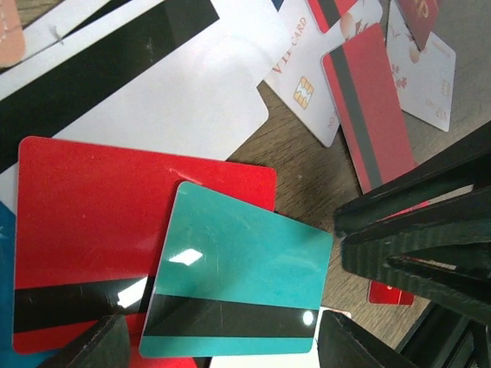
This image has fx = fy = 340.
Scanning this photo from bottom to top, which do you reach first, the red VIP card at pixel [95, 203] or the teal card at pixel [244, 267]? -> the teal card
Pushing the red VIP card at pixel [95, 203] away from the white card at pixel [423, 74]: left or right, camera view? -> left
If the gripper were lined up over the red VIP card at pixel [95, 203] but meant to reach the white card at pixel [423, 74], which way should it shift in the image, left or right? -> right
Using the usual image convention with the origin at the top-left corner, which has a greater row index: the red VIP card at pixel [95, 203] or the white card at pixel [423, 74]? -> the red VIP card
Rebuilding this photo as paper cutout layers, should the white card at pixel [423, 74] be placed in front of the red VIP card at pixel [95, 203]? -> no
